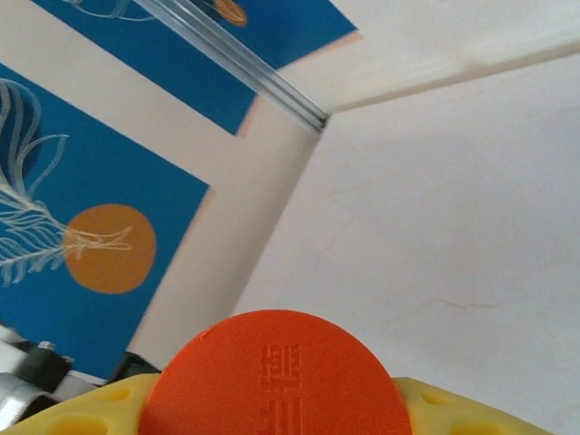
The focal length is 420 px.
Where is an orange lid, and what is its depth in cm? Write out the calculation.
Pixel: (273, 411)
Endpoints: (144, 408), (405, 408)
Span in the image = 405 − 144 = 261 px
True span ≈ 4.6 cm
Depth = focal length × true span / span in the image = 420 × 4.6 / 261 = 7.4 cm
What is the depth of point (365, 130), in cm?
68.8
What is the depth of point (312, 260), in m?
0.643
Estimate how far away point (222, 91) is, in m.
0.785
